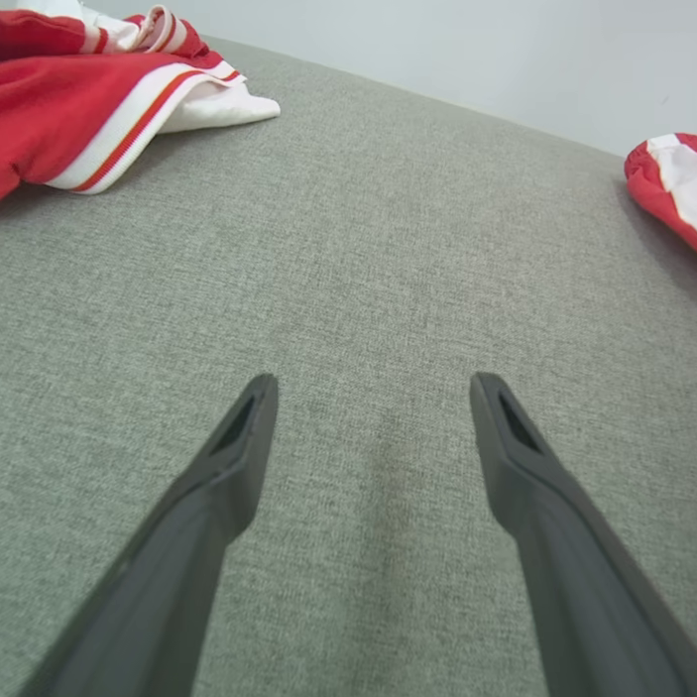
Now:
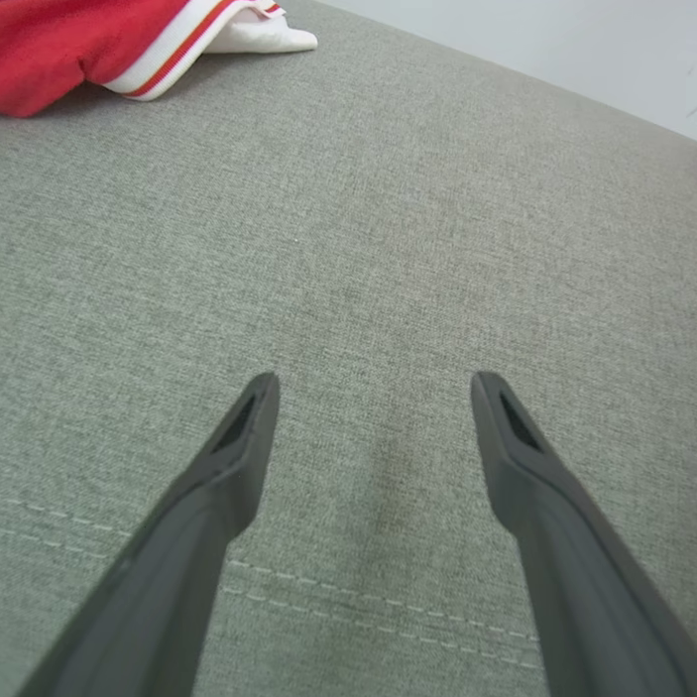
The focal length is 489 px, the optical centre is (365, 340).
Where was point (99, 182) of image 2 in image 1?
[38, 297]
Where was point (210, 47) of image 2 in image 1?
[162, 130]
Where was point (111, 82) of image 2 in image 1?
[52, 180]
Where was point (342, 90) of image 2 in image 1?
[306, 163]
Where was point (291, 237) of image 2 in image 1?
[250, 345]
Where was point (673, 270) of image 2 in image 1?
[663, 342]
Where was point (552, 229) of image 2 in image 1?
[533, 308]
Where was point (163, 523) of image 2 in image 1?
on the gripper
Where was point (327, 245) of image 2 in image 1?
[290, 351]
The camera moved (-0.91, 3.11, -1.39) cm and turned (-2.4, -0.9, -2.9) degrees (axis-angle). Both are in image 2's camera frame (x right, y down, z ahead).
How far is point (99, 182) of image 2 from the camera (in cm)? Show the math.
Same point in image 1: (38, 297)
Lens distortion: small
With the camera's turn undone = (38, 297) rotated by (2.4, 0.9, 2.9) degrees = (50, 261)
Shift in y = 261 - 182 = 79 px
Pixels from centre = 261 - 340 = -79 px
Depth = (focal length * move down - pixels from centre * move ahead) / shift = (489 * 3.11 - (-79) * (-1.39)) / 79 = (1520.79 - 109.81) / 79 = 1410.98 / 79 = 17.9 cm
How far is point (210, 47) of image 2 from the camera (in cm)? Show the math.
Same point in image 1: (162, 130)
Lens distortion: small
With the camera's turn undone = (162, 130) rotated by (2.4, 0.9, 2.9) degrees = (179, 97)
Shift in y = 97 - 47 = 50 px
Pixels from centre = 97 - 340 = -243 px
Depth = (focal length * move down - pixels from centre * move ahead) / shift = (489 * 3.11 - (-243) * (-1.39)) / 50 = (1520.79 - 337.77) / 50 = 1183.02 / 50 = 23.7 cm
